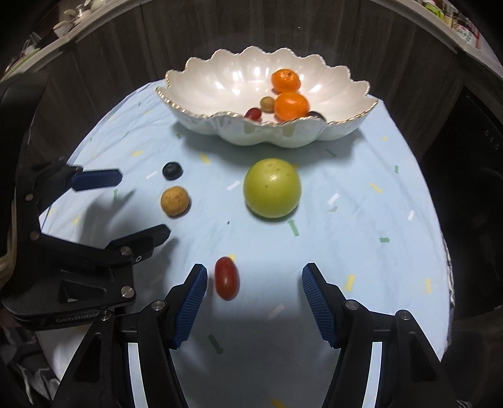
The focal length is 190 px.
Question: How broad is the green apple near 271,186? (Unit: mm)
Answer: 45 millimetres.

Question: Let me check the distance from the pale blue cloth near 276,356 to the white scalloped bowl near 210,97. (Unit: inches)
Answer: 13.2 inches.

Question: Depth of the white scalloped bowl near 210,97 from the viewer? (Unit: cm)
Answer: 26.0 centimetres.

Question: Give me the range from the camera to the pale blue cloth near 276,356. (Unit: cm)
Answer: 11.0 centimetres.

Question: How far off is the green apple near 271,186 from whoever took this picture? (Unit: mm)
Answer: 138 millimetres.

